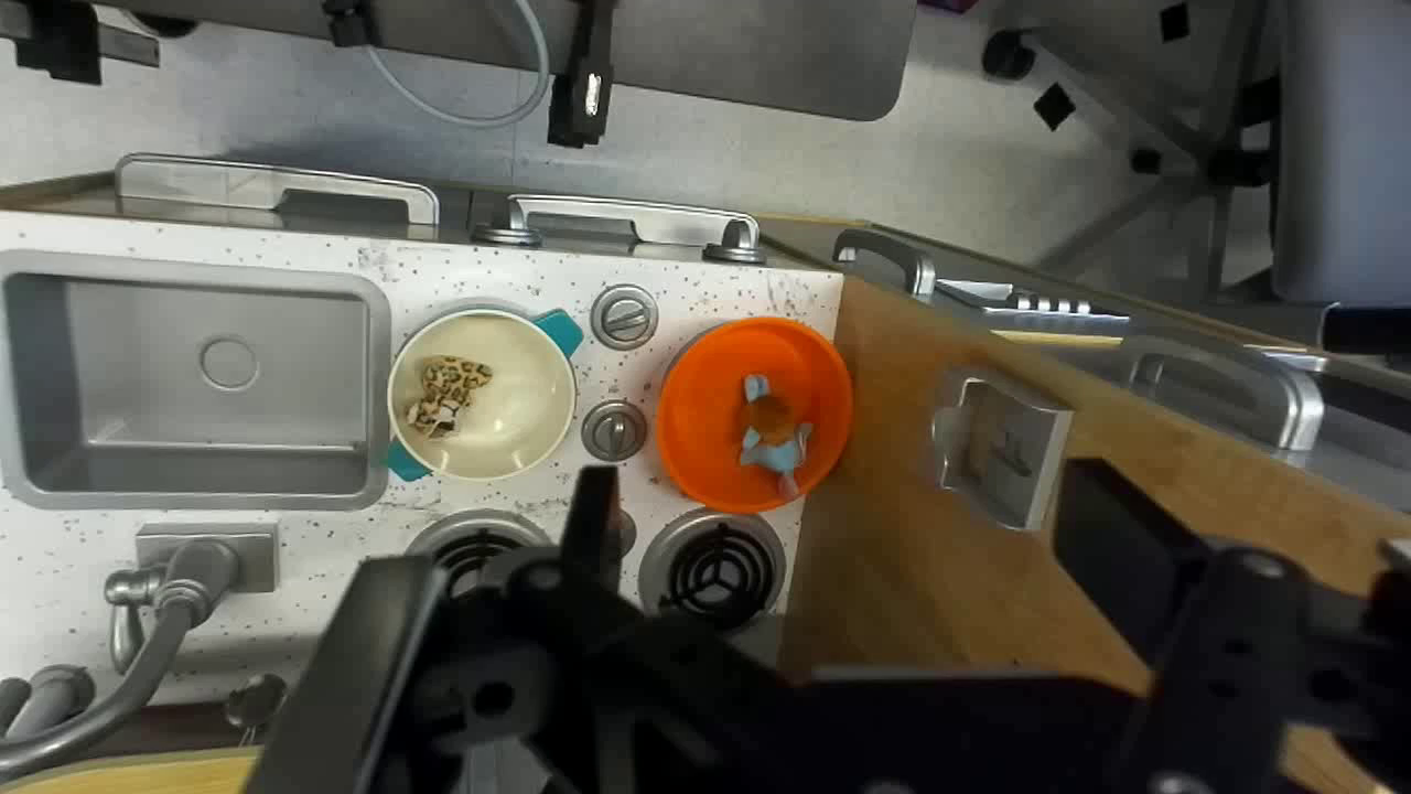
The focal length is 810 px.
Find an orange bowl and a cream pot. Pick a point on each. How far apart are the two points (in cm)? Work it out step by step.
Orange bowl: at (703, 403), depth ≈ 64.4 cm
Cream pot: at (531, 394), depth ≈ 59.5 cm
Difference across the image ≈ 12.7 cm
Depth difference = 64.4 − 59.5 = 4.9 cm
Straight-line distance = √(difference across the image² + depth difference²) = √(12.7² + 4.9²) = 13.6 cm
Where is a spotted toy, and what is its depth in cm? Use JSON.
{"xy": [449, 384], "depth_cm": 56.4}
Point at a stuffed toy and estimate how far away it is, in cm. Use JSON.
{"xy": [774, 430], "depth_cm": 65.1}
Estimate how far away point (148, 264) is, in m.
0.538
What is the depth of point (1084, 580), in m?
0.152
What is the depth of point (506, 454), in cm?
59.9
